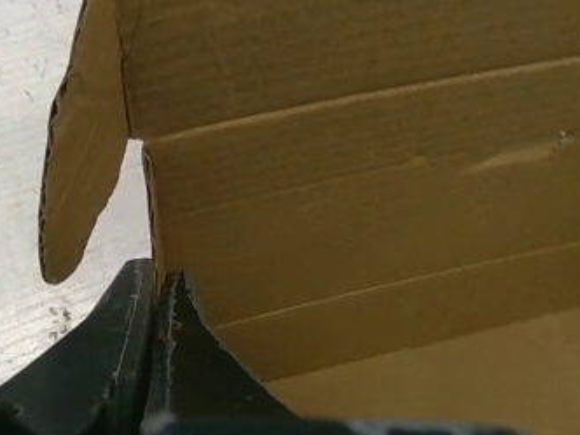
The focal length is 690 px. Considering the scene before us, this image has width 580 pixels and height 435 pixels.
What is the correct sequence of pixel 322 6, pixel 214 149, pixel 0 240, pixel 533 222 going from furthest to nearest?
pixel 0 240, pixel 533 222, pixel 214 149, pixel 322 6

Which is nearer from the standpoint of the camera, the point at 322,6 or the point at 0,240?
the point at 322,6

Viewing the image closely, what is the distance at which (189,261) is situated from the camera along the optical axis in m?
0.174

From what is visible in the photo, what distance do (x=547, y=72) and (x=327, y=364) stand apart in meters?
0.138

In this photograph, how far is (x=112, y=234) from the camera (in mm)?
258

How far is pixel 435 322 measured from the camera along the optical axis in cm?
24.4

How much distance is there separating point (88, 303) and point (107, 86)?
15.1 centimetres

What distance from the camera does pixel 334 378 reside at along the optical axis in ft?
0.828

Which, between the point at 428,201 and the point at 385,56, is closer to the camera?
the point at 385,56

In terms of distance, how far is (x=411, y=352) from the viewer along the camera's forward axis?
25.9 centimetres

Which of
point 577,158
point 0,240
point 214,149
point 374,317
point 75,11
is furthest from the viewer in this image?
point 75,11

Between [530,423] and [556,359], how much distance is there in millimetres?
25

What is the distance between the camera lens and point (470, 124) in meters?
0.155

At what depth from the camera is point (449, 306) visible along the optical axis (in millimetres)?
236

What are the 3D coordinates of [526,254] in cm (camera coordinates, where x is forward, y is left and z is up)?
(21.9, -7.0, -1.1)

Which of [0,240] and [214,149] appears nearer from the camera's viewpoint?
[214,149]

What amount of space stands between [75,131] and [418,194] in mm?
90

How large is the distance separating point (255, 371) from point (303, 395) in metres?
0.022

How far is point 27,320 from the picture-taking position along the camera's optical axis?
0.244m

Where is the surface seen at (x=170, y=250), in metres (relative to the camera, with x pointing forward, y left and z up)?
(0.167, 0.030, -0.008)

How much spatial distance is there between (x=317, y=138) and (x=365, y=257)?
0.057 meters

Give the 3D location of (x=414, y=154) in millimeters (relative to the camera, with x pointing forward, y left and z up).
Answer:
(159, -27, 14)

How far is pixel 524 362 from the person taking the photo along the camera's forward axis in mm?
263
